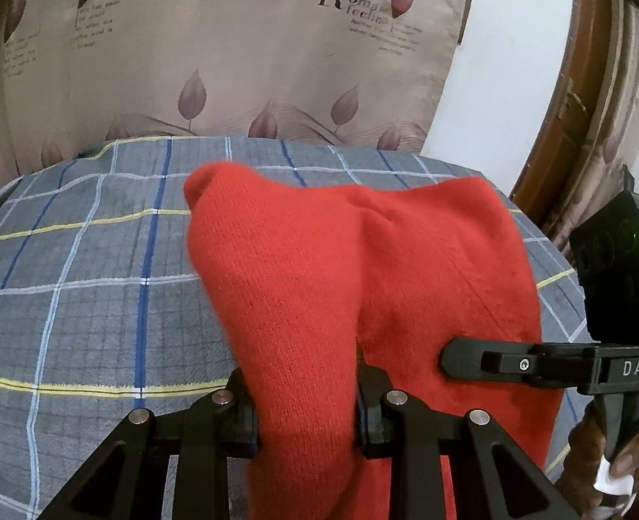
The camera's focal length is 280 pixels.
Q1. At what distance from the camera does the checked bed cover at (x=80, y=308) appear, in centimetres? Leave out the unit.
A1. 17.8

Q2. At what distance from the camera does the surface at (x=470, y=212) appear, in centimetres? Leave out the unit.
A2. 15.9

Q3. At what distance from the camera does the surface at (x=280, y=266) appear, in centimetres? Leave out the unit.
A3. 9.5

Q4. At what distance from the camera does the surface at (x=250, y=58) appear, in centimetres? Leave out the unit.
A4. 37.3

Q5. At what distance from the camera does the surface at (x=184, y=394) appear, in centimetres? Leave out the unit.
A5. 15.9

Q6. At what distance from the camera does the surface at (x=492, y=229) appear, in centimetres? Leave out the unit.
A6. 15.0

Q7. Checking: how far is the surface at (x=416, y=149) from my camera right now, in centimetres? Leave out the unit.
A7. 60.8

